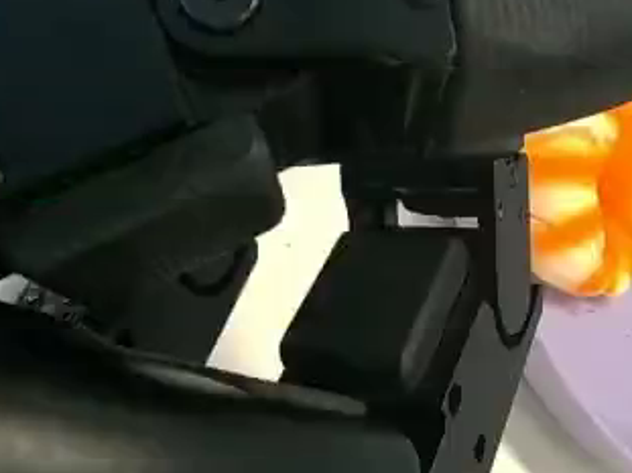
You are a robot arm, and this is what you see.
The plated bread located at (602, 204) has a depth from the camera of 0.281 m.
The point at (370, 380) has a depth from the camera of 0.093 m.
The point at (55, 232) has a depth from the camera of 0.073 m.
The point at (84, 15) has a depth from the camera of 0.072 m.
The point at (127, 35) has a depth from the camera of 0.072 m.
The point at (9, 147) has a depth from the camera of 0.070 m.
